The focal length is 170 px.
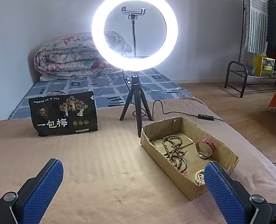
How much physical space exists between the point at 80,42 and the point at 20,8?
1.730 feet

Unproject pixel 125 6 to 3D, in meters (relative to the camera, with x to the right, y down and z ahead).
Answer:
(-0.036, -0.318, 0.448)

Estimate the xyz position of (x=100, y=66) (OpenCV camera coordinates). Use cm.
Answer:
(-28.7, -35.0, 126.6)

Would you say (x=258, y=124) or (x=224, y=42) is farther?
(x=224, y=42)

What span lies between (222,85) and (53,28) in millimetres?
2159

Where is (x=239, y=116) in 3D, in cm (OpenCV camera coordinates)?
(93.8, 4.1, 139.0)

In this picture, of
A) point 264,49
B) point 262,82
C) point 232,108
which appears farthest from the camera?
point 262,82

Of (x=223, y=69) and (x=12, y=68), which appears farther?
(x=223, y=69)

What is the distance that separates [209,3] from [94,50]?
1.585m

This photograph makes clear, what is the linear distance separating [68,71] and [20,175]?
0.963 m

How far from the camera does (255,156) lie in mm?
473

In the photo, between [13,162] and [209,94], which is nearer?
[13,162]

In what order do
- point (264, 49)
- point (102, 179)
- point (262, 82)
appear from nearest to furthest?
point (102, 179) → point (264, 49) → point (262, 82)

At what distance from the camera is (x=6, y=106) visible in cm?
68.4

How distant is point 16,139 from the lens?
1.703ft

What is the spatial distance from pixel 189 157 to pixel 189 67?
69.38 inches

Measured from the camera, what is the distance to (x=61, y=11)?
132.0 centimetres

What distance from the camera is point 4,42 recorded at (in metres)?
0.641

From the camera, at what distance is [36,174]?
39.5 cm

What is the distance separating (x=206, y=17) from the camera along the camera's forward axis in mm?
1771

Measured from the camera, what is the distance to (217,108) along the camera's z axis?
5.042 feet

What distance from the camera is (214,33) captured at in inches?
74.61

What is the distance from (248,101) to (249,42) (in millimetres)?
723
